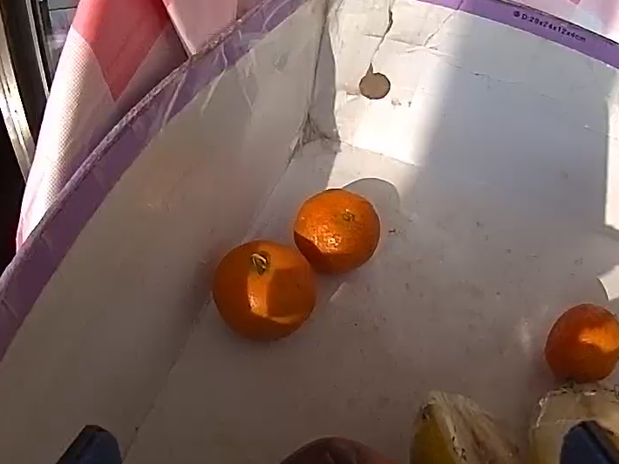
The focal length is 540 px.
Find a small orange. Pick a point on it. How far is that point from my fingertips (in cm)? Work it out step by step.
Where the fingertips would meet: at (342, 421), depth: about 13.1 cm
Small orange: at (265, 283), depth: about 22.0 cm
Forward = object depth - fingertip depth = 22.0 - 13.1 = 8.9 cm
Right of the fingertips: about -3.2 cm
Down from the fingertips: about -3.4 cm
Straight-line distance = sqrt(forward^2 + right^2 + down^2) = sqrt(8.9^2 + (-3.2)^2 + (-3.4)^2) = 10.1 cm
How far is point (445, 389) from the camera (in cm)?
24.1
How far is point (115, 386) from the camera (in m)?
0.18
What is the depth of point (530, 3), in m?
0.38
